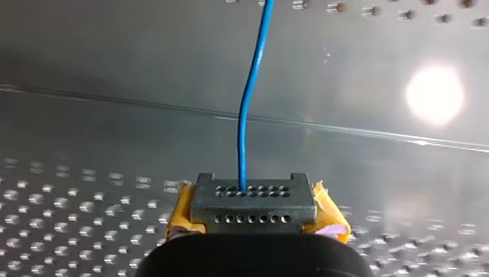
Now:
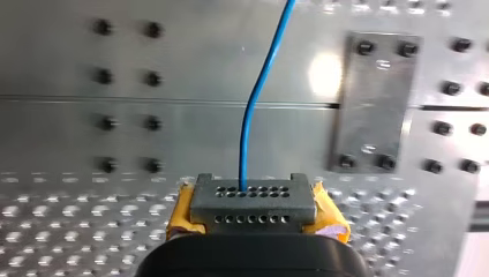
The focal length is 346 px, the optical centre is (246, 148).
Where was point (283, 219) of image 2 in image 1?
moved
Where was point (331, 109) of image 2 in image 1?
out of view
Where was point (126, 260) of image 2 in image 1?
out of view
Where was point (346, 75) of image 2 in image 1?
out of view
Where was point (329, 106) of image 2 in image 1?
out of view
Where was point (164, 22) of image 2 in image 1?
out of view
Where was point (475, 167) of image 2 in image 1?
out of view
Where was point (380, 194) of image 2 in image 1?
out of view
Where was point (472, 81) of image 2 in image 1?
out of view
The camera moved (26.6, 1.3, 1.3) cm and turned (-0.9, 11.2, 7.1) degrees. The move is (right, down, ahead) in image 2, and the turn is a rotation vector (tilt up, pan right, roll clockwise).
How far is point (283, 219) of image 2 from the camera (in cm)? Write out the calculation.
Match in image 1: it moved, so can't triangulate
Depth by eye ≈ 11.4 cm
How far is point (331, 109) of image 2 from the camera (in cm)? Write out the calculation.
Match in image 1: out of view, so can't triangulate
Depth by eye ≈ 24.8 cm
